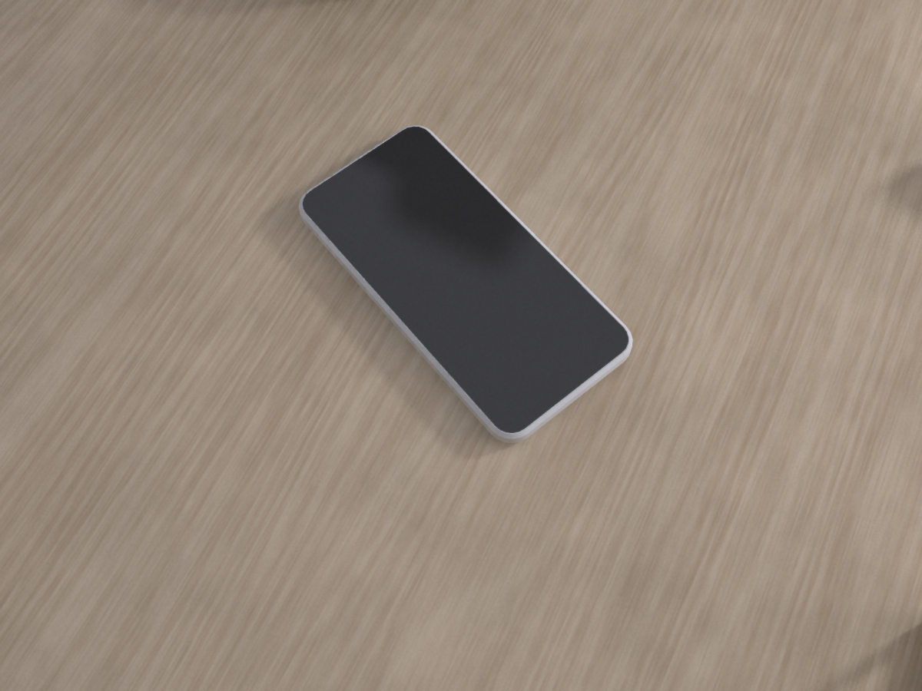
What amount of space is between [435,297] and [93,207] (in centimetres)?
17.1

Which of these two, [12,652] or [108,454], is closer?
[12,652]

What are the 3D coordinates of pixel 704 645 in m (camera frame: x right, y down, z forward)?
(0.093, 0.114, 0.393)

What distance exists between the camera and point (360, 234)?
1.529 feet

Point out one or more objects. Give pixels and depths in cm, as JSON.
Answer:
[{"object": "phone", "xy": [466, 282], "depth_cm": 45.4}]

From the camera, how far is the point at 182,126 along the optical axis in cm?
50.5

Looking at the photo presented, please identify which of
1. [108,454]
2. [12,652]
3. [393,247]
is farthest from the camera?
[393,247]

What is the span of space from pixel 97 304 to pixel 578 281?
0.22 m

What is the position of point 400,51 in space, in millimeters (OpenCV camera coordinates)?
(-31, -150, 523)

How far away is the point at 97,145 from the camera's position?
0.50 m

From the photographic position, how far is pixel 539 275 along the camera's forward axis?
0.46m

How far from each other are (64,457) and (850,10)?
0.44m

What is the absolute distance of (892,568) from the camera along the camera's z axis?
1.325 ft

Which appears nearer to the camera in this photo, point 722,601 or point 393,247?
point 722,601

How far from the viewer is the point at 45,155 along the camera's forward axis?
1.637 ft

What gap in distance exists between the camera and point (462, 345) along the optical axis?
441 mm

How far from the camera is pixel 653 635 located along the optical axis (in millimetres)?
395

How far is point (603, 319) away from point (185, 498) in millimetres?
191
